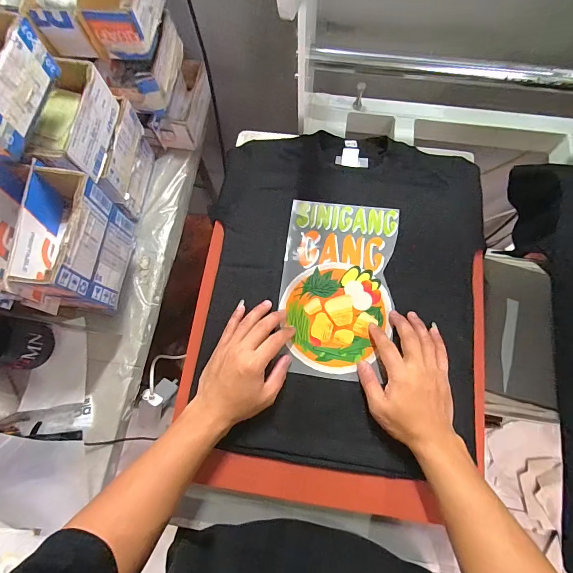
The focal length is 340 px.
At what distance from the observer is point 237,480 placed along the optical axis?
44.5cm

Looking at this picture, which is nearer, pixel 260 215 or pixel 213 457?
pixel 213 457

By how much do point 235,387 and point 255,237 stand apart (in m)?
0.22

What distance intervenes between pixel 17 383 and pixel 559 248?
911 mm

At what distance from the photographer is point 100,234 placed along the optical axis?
18.99 inches

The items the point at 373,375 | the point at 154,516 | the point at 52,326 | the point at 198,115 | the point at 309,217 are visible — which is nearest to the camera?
the point at 154,516

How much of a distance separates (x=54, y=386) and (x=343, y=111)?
2.477 ft

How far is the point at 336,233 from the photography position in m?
0.52

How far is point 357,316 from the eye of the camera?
482 millimetres

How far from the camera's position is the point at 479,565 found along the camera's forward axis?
1.063 ft

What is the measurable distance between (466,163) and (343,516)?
0.55 meters

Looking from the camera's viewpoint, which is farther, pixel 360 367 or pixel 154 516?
pixel 360 367

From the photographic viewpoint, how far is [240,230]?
0.52m

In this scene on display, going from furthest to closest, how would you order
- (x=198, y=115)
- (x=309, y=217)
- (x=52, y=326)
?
1. (x=198, y=115)
2. (x=52, y=326)
3. (x=309, y=217)

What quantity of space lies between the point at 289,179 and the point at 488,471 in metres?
1.25

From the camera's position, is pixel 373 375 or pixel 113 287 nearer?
pixel 373 375

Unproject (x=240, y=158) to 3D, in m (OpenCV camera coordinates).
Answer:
(-0.074, -0.207, 0.560)

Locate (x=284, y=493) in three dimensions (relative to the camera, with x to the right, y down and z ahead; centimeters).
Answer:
(-0.2, 26.7, 44.5)

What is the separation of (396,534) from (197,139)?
2.456 feet

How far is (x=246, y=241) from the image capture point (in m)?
0.52

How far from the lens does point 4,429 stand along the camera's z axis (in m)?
0.56

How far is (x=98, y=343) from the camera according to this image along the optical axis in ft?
2.02

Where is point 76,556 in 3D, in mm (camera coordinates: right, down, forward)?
(-180, 231, 294)
